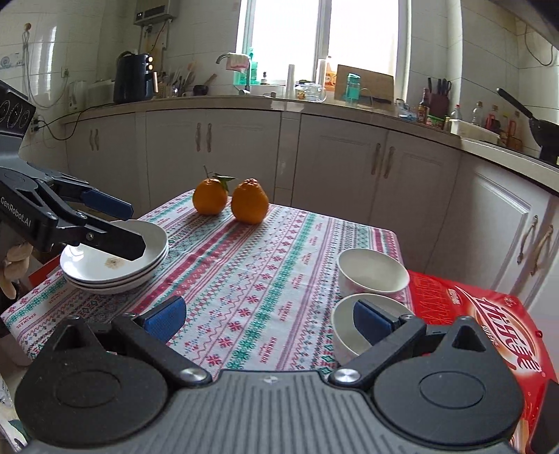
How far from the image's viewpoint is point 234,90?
1471mm

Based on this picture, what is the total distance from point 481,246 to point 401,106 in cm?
96.3

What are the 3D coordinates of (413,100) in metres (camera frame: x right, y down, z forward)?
(0.863, -0.840, 1.231)

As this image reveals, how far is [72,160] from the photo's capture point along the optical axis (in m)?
1.44

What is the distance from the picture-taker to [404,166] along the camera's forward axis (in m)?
1.00

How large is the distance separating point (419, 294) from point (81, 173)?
6.640 ft

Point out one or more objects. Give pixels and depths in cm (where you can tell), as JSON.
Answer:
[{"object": "bowls", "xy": [372, 272], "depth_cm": 38.5}, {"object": "red box", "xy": [488, 328]}]

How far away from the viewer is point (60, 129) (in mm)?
1272

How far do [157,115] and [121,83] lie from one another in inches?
14.46

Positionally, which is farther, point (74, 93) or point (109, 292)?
point (74, 93)

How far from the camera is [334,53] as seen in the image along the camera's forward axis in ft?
4.30

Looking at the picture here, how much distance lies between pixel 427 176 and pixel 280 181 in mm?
684

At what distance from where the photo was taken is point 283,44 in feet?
4.46

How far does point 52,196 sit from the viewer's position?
0.395ft

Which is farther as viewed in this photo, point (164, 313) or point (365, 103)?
point (365, 103)

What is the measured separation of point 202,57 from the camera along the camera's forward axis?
1394mm

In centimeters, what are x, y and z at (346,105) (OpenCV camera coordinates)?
(40.6, -71.7, 121.7)
